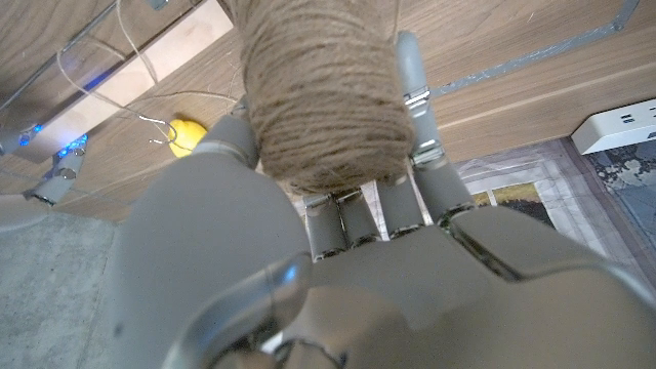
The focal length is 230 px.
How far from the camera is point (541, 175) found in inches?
18.88

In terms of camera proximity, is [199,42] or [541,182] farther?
[541,182]

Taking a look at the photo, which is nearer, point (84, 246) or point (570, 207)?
point (570, 207)

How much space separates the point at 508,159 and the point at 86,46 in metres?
0.740

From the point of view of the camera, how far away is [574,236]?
0.424 metres

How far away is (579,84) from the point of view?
0.351 meters

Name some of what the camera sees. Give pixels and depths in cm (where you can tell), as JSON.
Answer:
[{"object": "toy fruit", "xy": [188, 133], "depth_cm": 34.8}, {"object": "hanger", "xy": [156, 130]}]

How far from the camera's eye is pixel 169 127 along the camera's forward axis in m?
0.370

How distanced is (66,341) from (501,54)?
1.188m

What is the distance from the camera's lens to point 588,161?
0.457 meters

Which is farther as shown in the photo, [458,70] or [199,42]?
[458,70]

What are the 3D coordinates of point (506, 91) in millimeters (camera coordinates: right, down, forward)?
(287, -141, 356)

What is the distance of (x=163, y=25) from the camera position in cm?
24.0

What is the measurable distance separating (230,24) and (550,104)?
50.8cm

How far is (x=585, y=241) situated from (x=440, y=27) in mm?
456

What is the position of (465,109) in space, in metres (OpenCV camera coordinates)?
(0.242, -0.127, 0.387)

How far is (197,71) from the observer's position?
0.959ft

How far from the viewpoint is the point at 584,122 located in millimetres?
435
